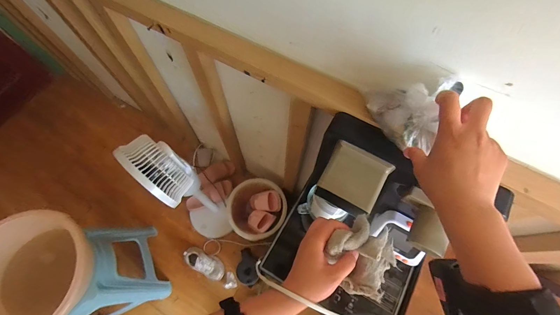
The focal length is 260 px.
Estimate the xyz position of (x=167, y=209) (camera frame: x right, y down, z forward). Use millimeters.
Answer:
(-569, 263, 1336)

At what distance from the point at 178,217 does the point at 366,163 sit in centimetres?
114.1

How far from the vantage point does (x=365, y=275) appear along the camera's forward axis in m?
0.386

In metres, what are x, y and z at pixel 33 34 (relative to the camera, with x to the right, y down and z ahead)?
(-1.339, -0.668, 1.431)

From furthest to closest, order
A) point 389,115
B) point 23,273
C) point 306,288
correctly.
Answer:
point 23,273 → point 389,115 → point 306,288

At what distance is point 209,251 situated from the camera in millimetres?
1298

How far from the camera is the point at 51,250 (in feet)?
2.829

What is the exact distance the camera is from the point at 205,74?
690 mm

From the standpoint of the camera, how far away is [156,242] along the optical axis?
132.6 cm

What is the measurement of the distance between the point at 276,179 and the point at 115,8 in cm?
82.6

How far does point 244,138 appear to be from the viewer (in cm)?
106.6

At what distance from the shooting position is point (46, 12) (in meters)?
1.139

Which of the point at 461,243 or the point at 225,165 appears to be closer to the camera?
the point at 461,243

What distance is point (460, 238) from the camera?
0.269 meters

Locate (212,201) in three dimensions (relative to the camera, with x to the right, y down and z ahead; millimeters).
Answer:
(-348, 225, 1351)

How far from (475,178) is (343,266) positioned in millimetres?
201

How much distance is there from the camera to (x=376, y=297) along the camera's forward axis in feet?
1.234

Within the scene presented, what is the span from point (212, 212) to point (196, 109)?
543 mm

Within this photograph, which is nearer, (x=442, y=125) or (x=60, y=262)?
(x=442, y=125)

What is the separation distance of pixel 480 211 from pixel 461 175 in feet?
0.133

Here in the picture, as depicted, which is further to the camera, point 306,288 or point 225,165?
point 225,165

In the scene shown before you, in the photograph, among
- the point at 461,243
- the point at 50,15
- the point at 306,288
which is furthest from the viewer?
the point at 50,15

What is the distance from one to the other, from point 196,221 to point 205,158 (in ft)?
1.197
